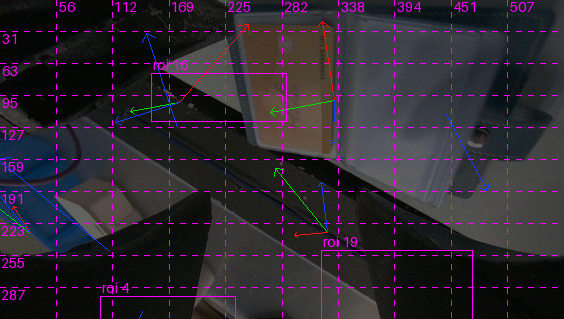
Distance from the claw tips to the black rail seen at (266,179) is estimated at 115 millimeters.
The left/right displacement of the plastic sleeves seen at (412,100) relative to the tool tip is 62 millimeters to the right.
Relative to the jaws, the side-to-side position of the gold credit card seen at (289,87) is 4 millimeters to the right.
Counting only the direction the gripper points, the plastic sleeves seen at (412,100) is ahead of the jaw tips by 28 millimeters.
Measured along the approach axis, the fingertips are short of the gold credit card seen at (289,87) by 63 millimeters.
